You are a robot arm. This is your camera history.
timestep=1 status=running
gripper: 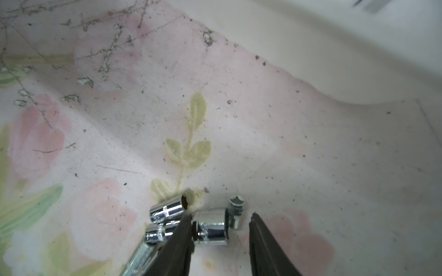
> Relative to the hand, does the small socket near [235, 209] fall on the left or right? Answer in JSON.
{"value": "right"}
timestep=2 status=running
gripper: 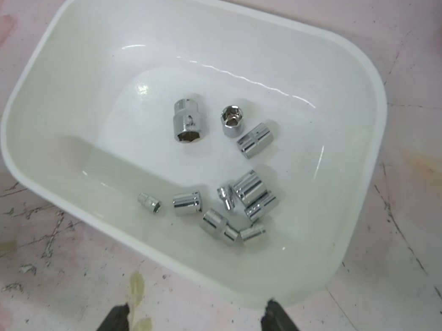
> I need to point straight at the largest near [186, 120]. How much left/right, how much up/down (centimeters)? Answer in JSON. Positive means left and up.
{"left_cm": 0.7, "up_cm": 0.5}
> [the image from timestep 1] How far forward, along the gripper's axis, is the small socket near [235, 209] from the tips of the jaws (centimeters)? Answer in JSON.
{"value_cm": 1.2}
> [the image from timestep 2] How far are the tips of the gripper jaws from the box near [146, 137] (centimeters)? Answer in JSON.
{"value_cm": 18.3}
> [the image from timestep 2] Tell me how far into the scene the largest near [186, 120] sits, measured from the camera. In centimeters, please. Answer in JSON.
{"value_cm": 24.7}
